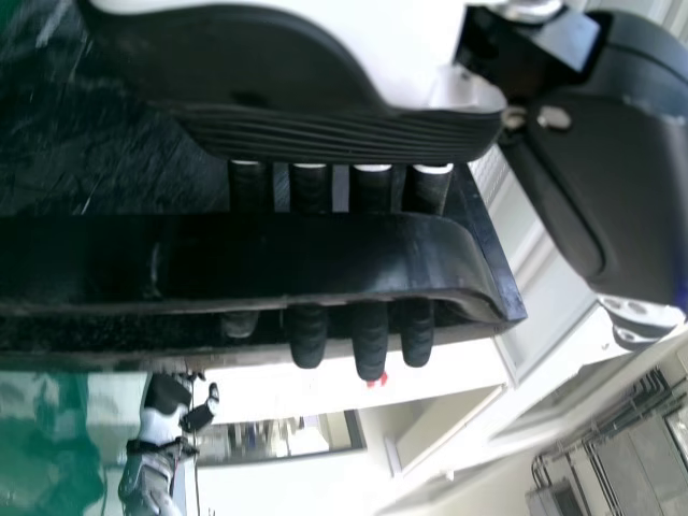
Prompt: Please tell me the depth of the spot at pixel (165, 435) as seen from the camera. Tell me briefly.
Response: The camera is 17.9 inches from the spot at pixel (165, 435).

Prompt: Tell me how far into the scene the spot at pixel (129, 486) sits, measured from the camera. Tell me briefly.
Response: Depth: 15.2 inches.

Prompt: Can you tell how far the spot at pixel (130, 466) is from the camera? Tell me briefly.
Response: Estimated at 16.2 inches.

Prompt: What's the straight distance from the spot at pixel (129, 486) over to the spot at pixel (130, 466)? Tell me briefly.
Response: Approximately 1.2 inches.

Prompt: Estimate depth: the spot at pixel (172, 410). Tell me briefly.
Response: About 19.6 inches.

